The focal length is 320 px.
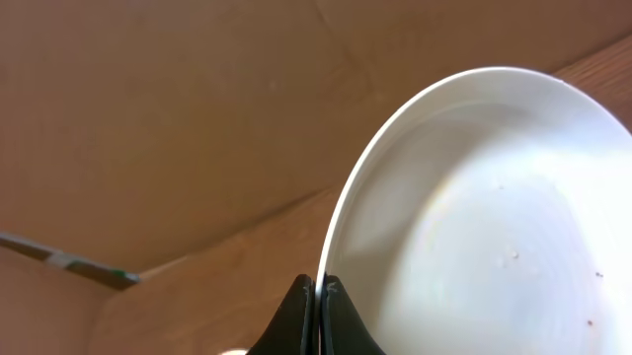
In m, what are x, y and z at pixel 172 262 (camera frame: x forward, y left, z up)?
(0.754, 0.343, -0.200)

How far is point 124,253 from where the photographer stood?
731mm

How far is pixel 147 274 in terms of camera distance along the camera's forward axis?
2.650ft

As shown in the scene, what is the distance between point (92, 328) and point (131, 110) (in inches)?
26.00

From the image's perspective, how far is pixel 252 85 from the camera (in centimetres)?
41.7

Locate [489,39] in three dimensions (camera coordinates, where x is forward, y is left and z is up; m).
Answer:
(0.401, -0.216, 0.175)

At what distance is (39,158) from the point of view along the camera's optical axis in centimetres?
48.8

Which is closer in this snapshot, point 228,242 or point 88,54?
point 88,54

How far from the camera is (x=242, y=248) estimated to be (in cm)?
62.6

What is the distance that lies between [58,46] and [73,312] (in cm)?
70.5

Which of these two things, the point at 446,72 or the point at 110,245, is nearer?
the point at 446,72

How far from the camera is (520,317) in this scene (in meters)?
0.122

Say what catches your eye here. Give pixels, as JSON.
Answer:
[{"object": "white plate", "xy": [494, 217]}]

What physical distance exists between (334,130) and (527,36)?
0.910 feet

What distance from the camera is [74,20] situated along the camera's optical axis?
1.119 ft

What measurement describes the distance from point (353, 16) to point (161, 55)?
0.752 feet

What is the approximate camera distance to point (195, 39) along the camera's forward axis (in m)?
0.367

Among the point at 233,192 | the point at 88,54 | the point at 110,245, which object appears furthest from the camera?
the point at 110,245
